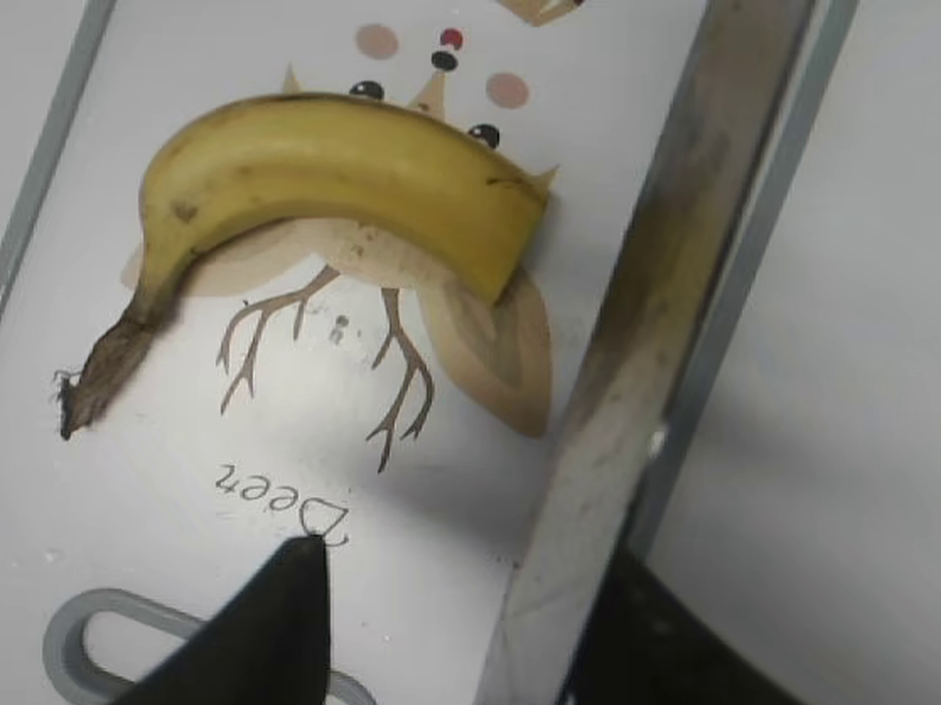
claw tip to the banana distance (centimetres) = 15
